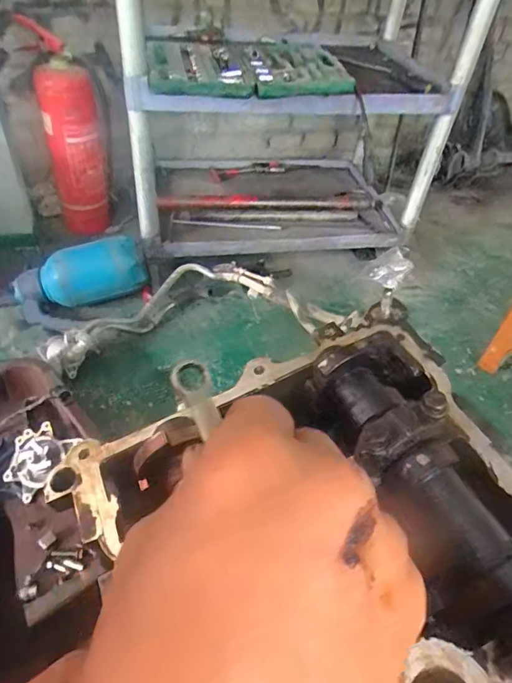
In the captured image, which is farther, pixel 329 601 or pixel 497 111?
pixel 497 111

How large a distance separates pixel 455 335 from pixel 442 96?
525mm

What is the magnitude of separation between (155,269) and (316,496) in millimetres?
1030

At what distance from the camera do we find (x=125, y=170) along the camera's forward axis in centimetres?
112.4

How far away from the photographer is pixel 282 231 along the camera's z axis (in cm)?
113.8

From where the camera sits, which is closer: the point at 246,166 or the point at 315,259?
the point at 315,259

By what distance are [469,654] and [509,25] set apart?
1.86 m

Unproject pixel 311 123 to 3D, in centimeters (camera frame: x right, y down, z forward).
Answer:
(17.8, -70.2, 146.4)

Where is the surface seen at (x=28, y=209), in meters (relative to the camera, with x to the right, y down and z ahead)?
(-0.571, -0.332, 1.138)

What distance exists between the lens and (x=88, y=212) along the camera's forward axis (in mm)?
1228

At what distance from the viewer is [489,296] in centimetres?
116.2

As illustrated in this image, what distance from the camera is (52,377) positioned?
32.46 inches

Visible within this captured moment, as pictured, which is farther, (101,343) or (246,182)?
(246,182)

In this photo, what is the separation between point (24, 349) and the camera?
0.92m

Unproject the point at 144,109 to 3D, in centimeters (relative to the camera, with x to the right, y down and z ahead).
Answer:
(-20.7, -42.8, 83.9)

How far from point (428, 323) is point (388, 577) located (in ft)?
3.44

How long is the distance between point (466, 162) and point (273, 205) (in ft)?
2.41

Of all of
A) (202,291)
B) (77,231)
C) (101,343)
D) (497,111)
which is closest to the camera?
(101,343)

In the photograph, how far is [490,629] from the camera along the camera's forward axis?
16.9 centimetres

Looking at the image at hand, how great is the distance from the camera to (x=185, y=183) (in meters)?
1.23

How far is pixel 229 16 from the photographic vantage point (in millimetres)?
1276

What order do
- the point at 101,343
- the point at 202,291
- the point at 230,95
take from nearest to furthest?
1. the point at 230,95
2. the point at 101,343
3. the point at 202,291

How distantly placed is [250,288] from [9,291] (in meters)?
0.53
